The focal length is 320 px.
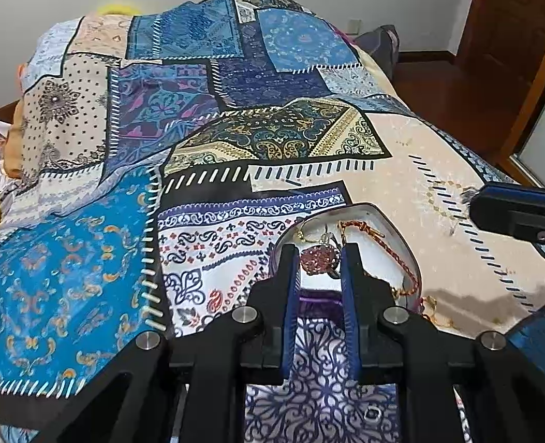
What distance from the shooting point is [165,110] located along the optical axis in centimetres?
47.3

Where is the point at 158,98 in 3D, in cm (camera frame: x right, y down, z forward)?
(-20.0, -19.8, 48.5)

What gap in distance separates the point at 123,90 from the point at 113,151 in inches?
5.38

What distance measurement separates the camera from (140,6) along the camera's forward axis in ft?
3.50

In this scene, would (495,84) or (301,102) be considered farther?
(495,84)

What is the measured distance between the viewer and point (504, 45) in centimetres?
128.5

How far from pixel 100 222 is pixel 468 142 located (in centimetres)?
155.6

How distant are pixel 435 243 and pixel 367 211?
2.94 inches

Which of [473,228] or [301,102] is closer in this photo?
[473,228]

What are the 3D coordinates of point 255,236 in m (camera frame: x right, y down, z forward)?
(-0.013, 0.012, 0.248)

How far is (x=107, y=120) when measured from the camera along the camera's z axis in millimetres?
475

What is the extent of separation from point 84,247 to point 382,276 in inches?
9.54

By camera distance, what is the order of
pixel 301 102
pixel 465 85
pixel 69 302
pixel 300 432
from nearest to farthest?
pixel 300 432, pixel 69 302, pixel 301 102, pixel 465 85

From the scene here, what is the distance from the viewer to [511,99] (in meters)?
1.38

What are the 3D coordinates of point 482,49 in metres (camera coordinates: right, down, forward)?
(1.318, -1.067, 1.474)

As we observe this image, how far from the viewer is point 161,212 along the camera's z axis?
252 mm

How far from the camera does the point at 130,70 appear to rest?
19.55 inches

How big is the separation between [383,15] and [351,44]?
118.7 centimetres

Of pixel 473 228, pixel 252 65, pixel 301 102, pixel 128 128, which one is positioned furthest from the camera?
pixel 252 65

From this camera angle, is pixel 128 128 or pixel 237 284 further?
pixel 128 128

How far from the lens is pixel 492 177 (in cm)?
30.4

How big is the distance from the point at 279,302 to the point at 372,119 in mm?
331

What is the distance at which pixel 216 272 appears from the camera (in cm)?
23.3
